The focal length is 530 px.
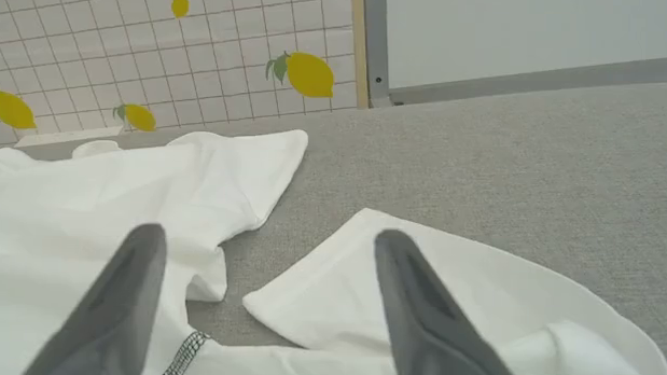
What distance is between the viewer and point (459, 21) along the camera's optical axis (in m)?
1.075

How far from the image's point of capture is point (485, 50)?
1.114 metres

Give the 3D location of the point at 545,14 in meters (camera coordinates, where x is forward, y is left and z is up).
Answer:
(1.082, -0.399, 0.329)

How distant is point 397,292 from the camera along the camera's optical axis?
3.76 inches

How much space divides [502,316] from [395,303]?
0.175 m

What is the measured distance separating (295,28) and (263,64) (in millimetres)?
85

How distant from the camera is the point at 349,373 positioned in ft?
0.704

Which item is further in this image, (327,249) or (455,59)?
(455,59)

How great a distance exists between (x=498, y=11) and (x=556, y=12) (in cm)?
10.9

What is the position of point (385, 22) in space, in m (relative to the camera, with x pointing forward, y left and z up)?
(1.031, -0.096, 0.311)

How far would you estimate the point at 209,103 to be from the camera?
98.9cm

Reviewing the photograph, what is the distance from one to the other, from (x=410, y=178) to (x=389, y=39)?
776 mm

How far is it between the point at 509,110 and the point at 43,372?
16.84 inches

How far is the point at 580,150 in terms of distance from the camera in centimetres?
38.6

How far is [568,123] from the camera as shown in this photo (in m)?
0.423

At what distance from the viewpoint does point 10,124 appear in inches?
39.02

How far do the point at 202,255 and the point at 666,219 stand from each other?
25.3 cm

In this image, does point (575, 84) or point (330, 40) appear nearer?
point (330, 40)

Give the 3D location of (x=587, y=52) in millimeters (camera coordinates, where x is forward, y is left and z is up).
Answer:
(1134, -496, 267)

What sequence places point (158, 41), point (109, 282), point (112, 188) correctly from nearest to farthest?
point (109, 282), point (112, 188), point (158, 41)

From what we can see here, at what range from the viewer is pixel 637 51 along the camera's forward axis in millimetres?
1138

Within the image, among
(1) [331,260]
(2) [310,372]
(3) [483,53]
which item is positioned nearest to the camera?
(2) [310,372]
